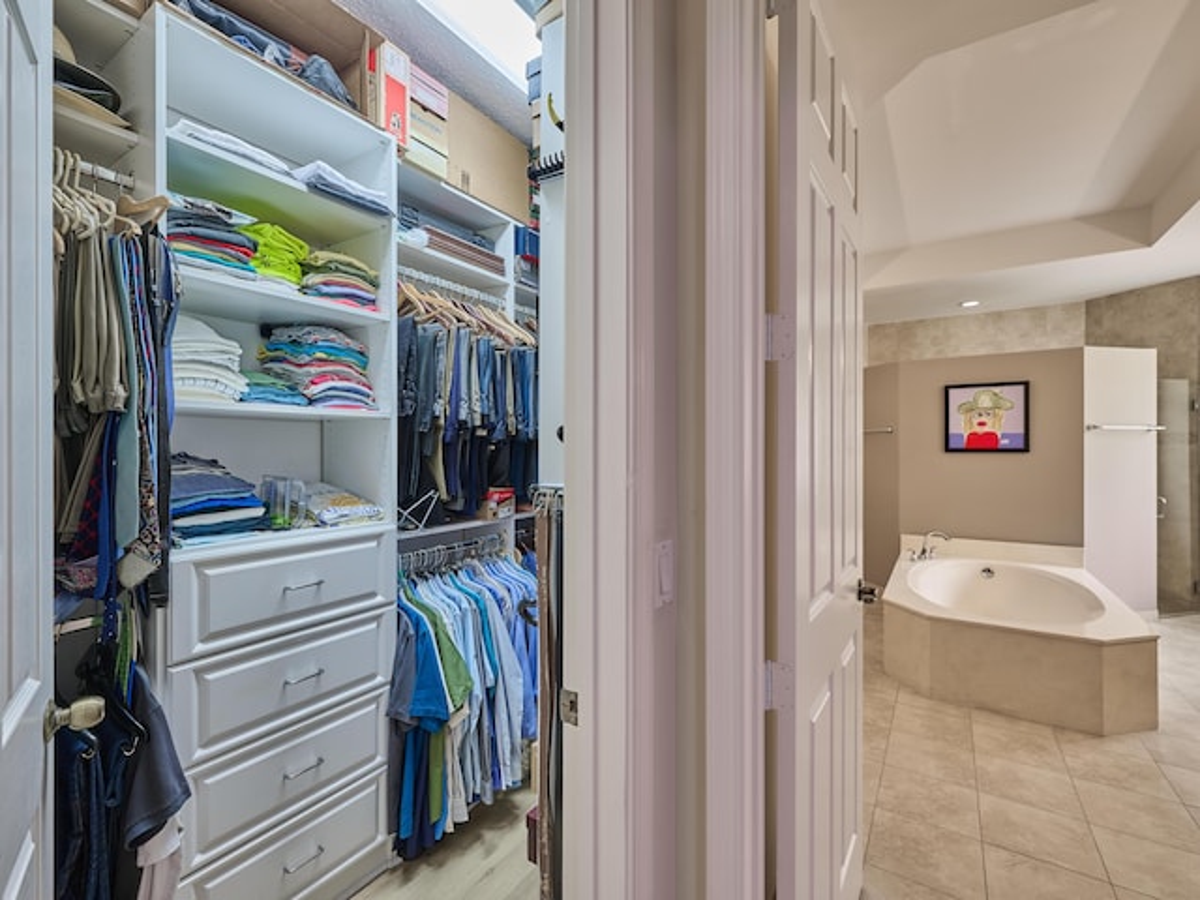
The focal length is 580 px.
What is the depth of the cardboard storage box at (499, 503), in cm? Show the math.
Opposite edges: (480, 504), (515, 504)
Actual span ≈ 13.8 cm
Span in pixels = 515 - 480 = 35 px
Distance from the camera = focal length · actual span / span in pixels = 580 · 13.8 / 35 = 228.7 cm
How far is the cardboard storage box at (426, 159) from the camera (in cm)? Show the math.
Opposite edges: (404, 150), (448, 162)
Actual span ≈ 15.8 cm
Span in pixels = √((448 - 404)² + (162 - 150)²) = 46 px
Distance from the camera = focal length · actual span / span in pixels = 580 · 15.8 / 46 = 199.2 cm
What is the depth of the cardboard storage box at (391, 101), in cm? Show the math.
Opposite edges: (399, 49), (399, 147)
Actual span ≈ 30.9 cm
Span in pixels = 147 - 49 = 98 px
Distance from the camera = focal length · actual span / span in pixels = 580 · 30.9 / 98 = 182.9 cm
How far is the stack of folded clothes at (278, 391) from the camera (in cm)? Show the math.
Opposite edges: (240, 397), (308, 402)
Actual span ≈ 19.5 cm
Span in pixels = √((308 - 240)² + (402 - 397)²) = 68 px
Distance from the camera = focal length · actual span / span in pixels = 580 · 19.5 / 68 = 166.3 cm
